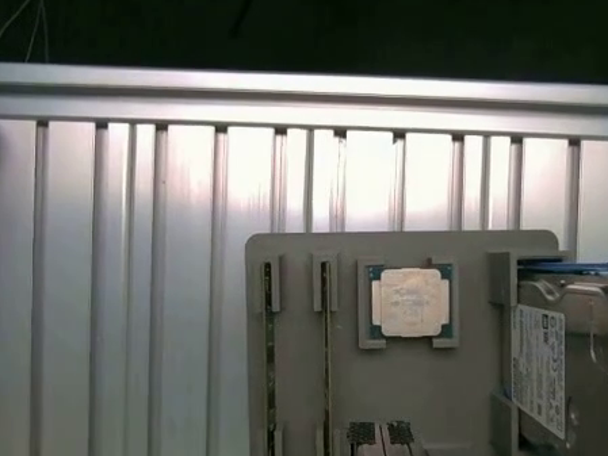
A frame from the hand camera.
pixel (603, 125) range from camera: 14 in.
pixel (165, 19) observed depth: 48 in.
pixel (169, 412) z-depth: 14 in.
